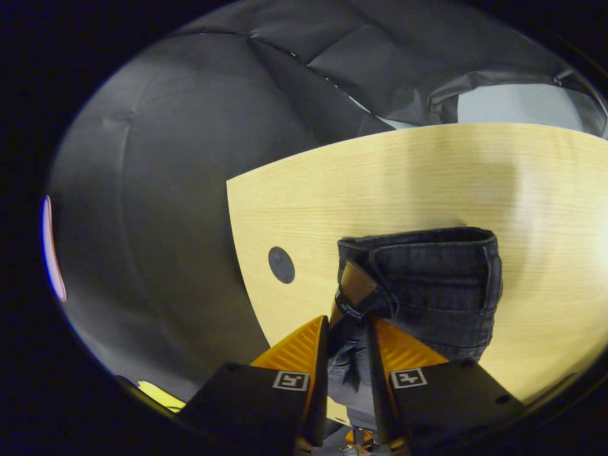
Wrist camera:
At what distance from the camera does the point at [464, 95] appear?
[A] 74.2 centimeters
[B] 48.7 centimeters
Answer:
[B] 48.7 centimeters
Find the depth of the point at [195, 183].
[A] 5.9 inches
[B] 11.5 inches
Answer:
[B] 11.5 inches
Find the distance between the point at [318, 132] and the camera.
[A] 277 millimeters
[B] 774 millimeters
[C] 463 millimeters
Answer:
[C] 463 millimeters
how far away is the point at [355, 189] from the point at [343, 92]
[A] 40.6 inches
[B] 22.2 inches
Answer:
[B] 22.2 inches
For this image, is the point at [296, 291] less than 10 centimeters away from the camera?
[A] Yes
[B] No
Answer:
[B] No
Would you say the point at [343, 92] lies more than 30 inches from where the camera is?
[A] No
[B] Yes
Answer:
[A] No
